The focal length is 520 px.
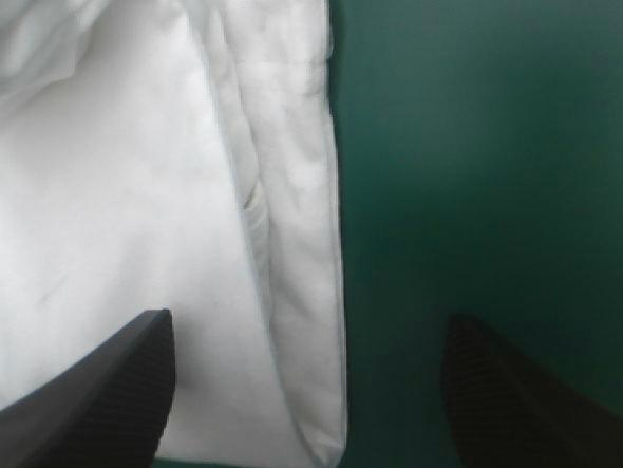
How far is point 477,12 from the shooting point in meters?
0.114

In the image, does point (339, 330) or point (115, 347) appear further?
point (339, 330)

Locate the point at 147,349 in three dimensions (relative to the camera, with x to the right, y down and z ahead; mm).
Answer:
(-32, 22, 103)

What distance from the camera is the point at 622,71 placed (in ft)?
0.348

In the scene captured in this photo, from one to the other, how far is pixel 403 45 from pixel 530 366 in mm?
75

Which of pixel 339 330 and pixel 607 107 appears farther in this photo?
pixel 339 330

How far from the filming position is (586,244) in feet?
0.381

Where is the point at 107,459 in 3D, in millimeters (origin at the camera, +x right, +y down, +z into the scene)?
(-33, 37, 87)

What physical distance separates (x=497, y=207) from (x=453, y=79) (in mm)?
31

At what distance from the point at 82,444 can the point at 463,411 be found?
73mm

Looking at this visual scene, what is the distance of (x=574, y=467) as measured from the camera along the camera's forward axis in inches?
2.72

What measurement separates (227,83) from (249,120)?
0.011m

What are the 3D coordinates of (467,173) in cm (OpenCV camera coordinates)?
(3.7, -1.4, 12.3)

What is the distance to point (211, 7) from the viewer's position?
0.128 meters

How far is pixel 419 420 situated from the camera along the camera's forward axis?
0.472 feet

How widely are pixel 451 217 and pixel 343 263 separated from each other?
3.2 cm

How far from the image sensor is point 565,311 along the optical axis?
12.1 cm

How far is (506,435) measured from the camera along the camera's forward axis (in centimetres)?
9.1

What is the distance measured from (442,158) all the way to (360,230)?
2.8 centimetres

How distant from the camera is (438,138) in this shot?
124 mm
